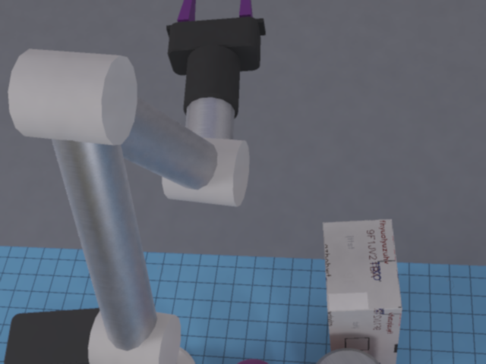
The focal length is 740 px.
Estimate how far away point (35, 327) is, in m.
0.878
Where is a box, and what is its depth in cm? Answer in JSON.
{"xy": [363, 287], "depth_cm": 69.5}
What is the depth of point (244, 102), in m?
2.071
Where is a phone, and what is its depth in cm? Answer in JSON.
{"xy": [50, 337], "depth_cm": 86.8}
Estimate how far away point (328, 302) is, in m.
0.691
